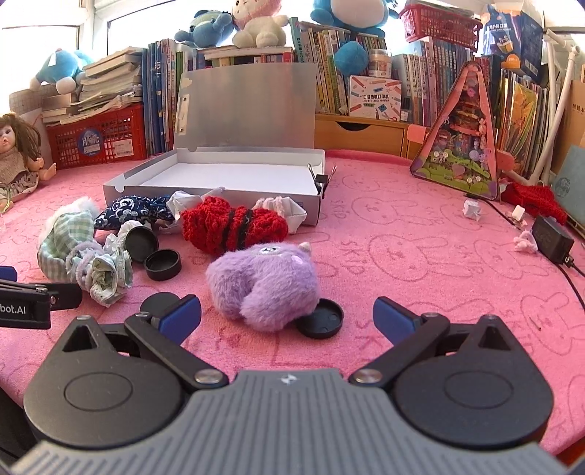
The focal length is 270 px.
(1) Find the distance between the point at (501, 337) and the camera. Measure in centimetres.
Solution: About 6.4 centimetres.
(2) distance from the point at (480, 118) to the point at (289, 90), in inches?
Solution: About 15.2 inches.
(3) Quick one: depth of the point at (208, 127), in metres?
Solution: About 0.555 metres.
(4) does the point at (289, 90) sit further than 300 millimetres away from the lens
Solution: Yes.
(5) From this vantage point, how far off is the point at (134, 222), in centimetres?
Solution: About 23.3 centimetres.
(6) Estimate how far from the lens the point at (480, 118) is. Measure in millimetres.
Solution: About 371 millimetres.
